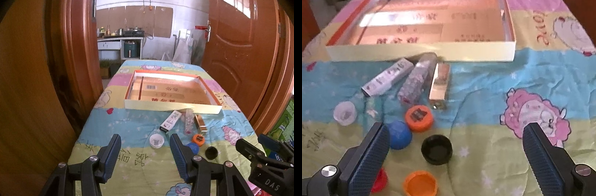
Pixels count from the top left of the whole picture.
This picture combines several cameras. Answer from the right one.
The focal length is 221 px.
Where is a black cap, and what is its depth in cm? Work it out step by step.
Location: (437, 150)
Endpoints: (420, 150), (452, 150)
Span in pixels = 452 - 420 = 32 px
Actual span ≈ 3.1 cm
Depth = focal length * actual span / span in pixels = 221 * 3.1 / 32 = 21.4 cm
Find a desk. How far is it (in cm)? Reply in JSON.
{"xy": [587, 73], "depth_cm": 27.7}
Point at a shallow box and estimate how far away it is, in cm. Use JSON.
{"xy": [423, 48], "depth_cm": 30.1}
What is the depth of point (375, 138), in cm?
9.7
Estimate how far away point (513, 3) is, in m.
0.439
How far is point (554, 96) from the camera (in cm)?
25.2
